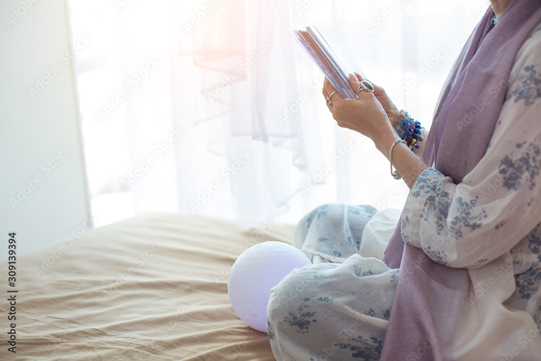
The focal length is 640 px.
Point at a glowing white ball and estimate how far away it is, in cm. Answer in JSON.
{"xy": [261, 279], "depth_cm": 96.6}
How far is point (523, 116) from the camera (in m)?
0.77
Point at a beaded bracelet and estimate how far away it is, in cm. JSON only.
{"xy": [410, 131], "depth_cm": 110.1}
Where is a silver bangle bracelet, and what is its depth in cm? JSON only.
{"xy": [390, 158], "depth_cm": 90.3}
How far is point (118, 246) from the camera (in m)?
1.32
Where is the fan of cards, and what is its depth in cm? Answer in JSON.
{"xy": [324, 59], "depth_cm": 95.3}
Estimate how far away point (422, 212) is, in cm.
84.3
